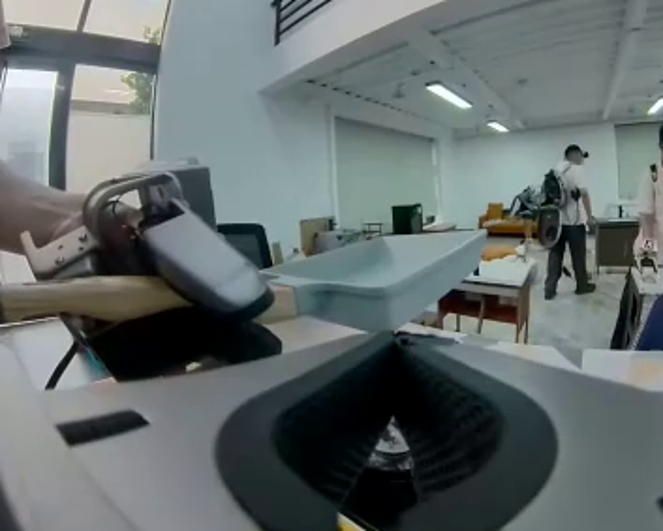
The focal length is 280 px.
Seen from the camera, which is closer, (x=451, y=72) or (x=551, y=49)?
(x=551, y=49)

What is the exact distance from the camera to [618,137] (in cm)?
339.0

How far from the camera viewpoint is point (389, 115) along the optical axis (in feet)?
15.01

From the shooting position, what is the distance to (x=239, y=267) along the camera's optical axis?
0.13m

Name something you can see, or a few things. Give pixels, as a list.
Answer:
- pan (374, 269)

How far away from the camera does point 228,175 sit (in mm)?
3099

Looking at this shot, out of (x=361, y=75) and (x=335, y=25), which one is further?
(x=361, y=75)

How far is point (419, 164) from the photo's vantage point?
5.54 metres

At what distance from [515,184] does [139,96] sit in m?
6.38

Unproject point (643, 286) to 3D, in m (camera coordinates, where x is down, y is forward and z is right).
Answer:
(0.245, 1.014, 1.645)

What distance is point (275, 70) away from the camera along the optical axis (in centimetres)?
278.1

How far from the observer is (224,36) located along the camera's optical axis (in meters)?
2.59

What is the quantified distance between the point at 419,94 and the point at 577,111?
129.46 inches

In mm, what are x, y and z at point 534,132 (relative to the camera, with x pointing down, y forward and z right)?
(-2502, 4254, 4018)

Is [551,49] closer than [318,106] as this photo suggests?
Yes

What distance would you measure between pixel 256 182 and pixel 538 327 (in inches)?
133.83

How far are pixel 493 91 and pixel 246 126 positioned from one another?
12.228 feet

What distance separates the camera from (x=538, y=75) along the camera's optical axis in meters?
2.61
